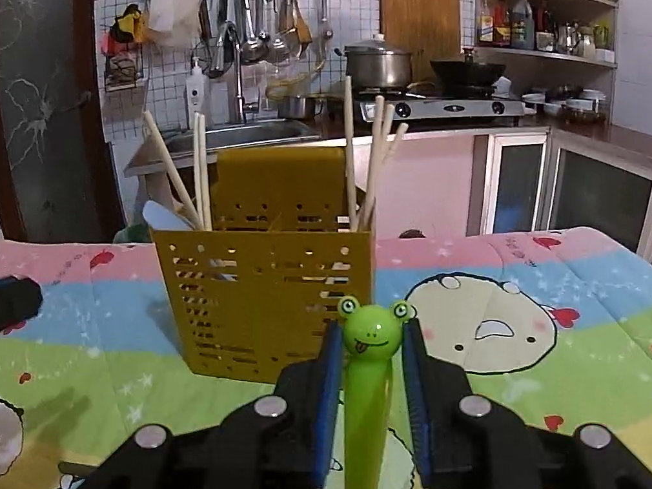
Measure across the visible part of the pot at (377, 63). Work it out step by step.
True size ≈ 23.0 cm
Opposite edges: (346, 65), (411, 63)
Size in the image = √((411 - 346)² + (65 - 63)²) = 65 px
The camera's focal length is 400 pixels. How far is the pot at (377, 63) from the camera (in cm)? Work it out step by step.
Depth = focal length · true size / size in the image = 400 · 23.0 / 65 = 141.5 cm
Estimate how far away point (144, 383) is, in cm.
27.0
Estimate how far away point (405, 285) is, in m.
0.402
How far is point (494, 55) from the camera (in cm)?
187.5
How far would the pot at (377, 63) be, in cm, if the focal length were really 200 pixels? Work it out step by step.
Depth = focal length · true size / size in the image = 200 · 23.0 / 65 = 70.8 cm
